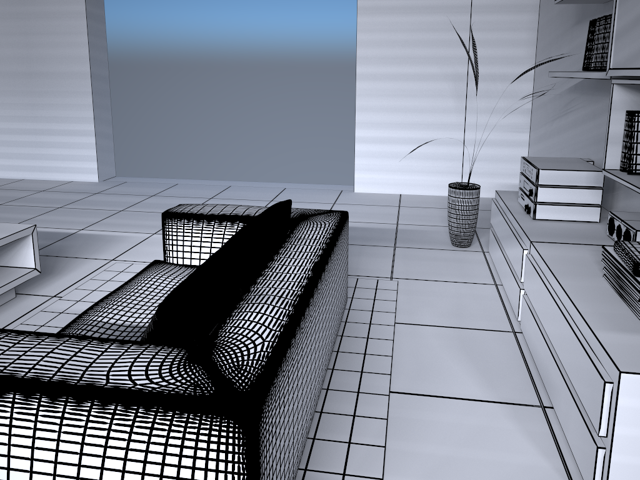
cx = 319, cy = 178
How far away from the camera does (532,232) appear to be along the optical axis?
105 inches

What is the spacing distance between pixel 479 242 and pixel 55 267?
9.43 ft

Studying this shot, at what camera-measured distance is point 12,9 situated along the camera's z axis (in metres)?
5.88

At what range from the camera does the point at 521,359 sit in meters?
2.37

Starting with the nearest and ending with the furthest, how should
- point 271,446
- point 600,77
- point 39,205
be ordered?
point 271,446 → point 600,77 → point 39,205

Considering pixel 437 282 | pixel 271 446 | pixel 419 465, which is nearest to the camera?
pixel 271 446

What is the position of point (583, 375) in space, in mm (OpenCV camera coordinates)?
(789, 589, 1651)

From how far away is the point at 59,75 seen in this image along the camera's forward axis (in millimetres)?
5934

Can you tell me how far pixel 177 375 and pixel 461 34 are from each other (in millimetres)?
4642

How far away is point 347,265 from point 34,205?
11.8 feet

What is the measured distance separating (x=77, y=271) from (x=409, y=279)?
2030 mm

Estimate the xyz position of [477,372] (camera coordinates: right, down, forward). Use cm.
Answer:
(65, 80, 227)

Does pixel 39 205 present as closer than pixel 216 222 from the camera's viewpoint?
No

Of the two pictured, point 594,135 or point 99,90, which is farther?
point 99,90

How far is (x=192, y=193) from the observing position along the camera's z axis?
5559 millimetres

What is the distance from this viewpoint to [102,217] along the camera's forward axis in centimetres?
465

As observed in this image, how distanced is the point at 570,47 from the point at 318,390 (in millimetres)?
3233

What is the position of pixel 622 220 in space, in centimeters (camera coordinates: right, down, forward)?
(134, 19, 244)

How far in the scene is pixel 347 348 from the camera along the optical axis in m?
2.46

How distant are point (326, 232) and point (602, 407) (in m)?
1.17

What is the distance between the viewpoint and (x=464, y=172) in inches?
213

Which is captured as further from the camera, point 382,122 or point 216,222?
point 382,122

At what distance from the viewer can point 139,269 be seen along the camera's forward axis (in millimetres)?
3426
